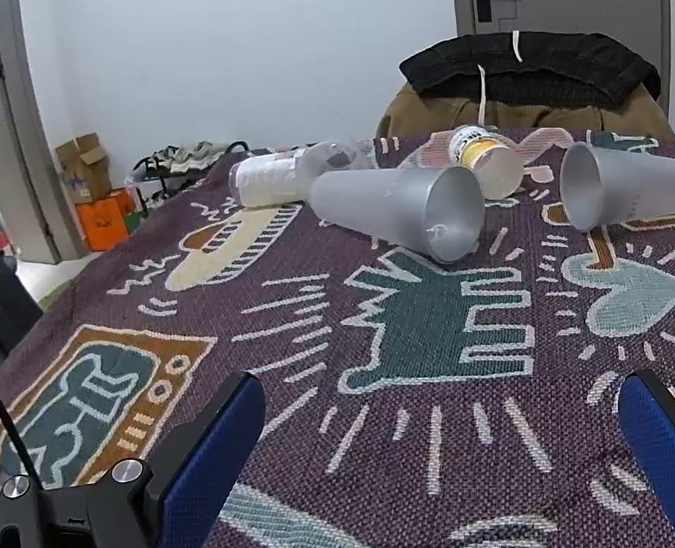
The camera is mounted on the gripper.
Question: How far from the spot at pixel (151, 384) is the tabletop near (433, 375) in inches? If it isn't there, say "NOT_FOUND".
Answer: 8.7

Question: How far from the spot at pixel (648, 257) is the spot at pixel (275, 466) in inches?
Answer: 13.7

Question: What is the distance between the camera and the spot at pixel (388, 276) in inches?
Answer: 15.8

